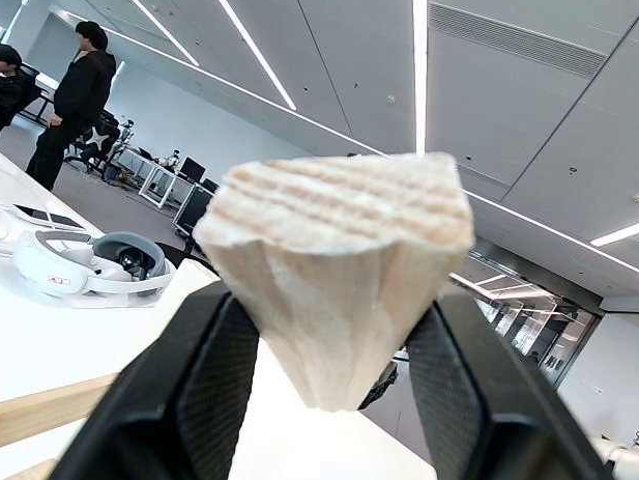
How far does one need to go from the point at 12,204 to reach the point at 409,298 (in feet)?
3.42

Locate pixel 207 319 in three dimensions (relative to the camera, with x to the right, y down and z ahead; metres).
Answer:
(-0.023, 0.017, 0.065)

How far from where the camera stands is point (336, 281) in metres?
0.06

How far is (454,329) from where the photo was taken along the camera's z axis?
6.2 cm

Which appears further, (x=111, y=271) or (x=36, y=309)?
(x=111, y=271)

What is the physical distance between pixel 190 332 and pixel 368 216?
0.141ft

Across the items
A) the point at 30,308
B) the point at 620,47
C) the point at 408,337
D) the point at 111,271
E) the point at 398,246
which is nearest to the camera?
the point at 398,246

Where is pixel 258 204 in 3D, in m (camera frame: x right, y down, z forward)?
(-0.013, -0.007, 0.067)

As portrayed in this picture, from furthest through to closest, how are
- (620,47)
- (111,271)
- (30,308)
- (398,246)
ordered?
(620,47) → (111,271) → (30,308) → (398,246)

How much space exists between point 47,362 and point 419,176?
20.53 inches

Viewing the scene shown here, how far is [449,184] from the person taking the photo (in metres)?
0.06

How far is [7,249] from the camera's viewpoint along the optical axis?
0.59 m

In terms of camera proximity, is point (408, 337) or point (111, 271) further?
point (111, 271)

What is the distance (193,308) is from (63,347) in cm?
50.8

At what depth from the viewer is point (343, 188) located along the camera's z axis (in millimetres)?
67

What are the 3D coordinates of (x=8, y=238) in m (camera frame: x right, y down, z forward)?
(-0.607, -0.001, 0.625)

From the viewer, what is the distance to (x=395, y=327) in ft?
0.24

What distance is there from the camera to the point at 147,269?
74.8cm

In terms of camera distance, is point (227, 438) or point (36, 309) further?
point (36, 309)

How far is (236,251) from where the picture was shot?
2.51 inches

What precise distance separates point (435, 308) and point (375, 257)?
0.83 inches

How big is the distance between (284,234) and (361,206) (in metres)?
0.02

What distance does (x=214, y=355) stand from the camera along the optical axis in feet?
0.21
